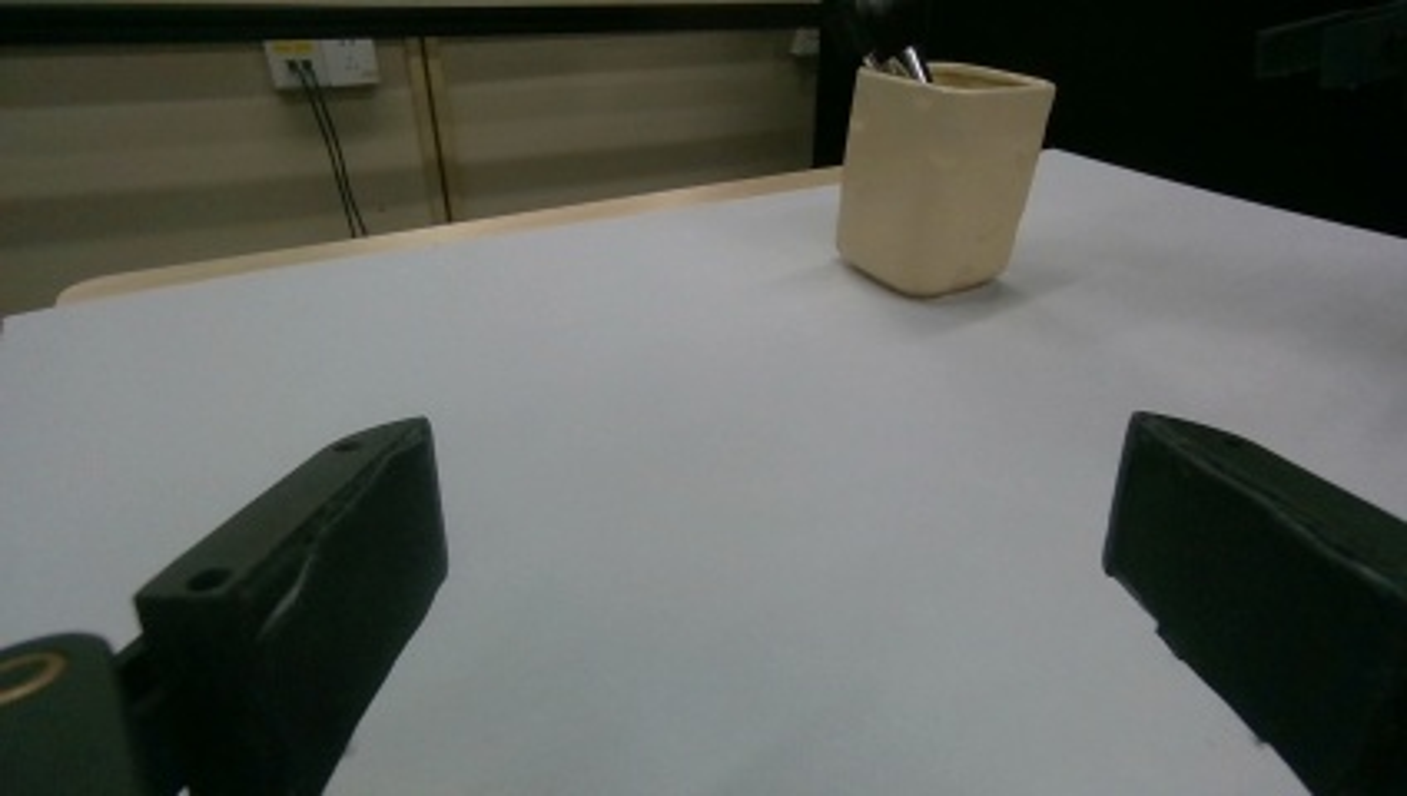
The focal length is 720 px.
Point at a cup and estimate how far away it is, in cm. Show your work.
Location: (940, 177)
Opposite edges: (843, 161), (1026, 197)
Apparent size = sqrt((1026 - 843)^2 + (197 - 161)^2) = 187 px
Physical size: about 9.8 cm
Distance = focal length * physical size / apparent size = 720 * 9.8 / 187 = 37.7 cm
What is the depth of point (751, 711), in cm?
18.2
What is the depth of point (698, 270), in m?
0.417
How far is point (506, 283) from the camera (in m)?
0.392
